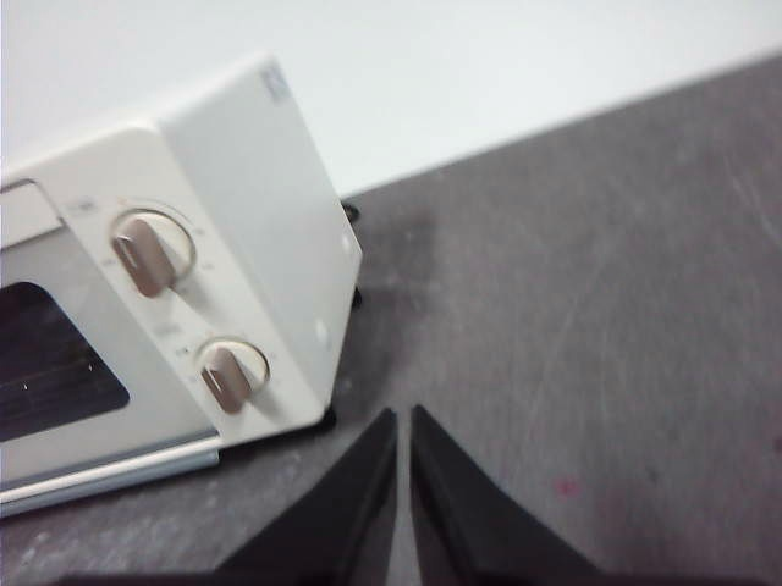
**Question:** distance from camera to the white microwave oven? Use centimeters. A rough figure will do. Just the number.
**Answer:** 25

